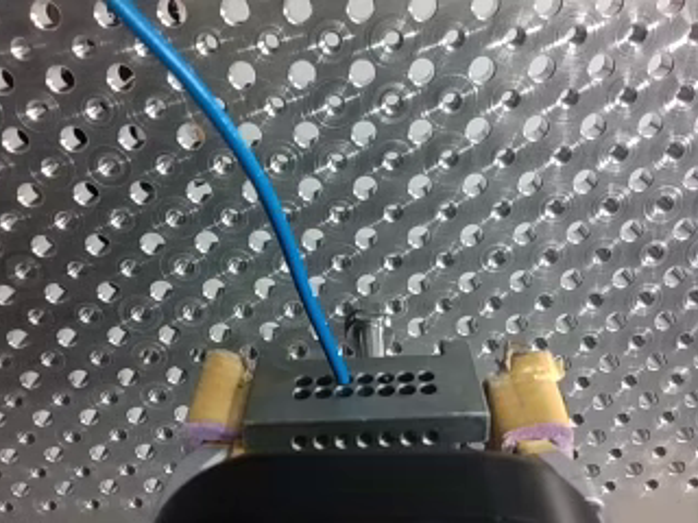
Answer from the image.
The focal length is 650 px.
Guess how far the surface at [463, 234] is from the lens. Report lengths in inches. Approximately 9.7 inches.
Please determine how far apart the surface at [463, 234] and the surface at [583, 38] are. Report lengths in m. The distance is about 0.078 meters.
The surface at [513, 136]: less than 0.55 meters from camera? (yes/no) yes
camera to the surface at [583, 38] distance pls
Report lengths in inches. Its depth is about 8.5 inches.
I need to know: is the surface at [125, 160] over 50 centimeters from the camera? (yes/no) no
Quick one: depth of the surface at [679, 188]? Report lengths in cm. Depth: 23.7 centimeters.
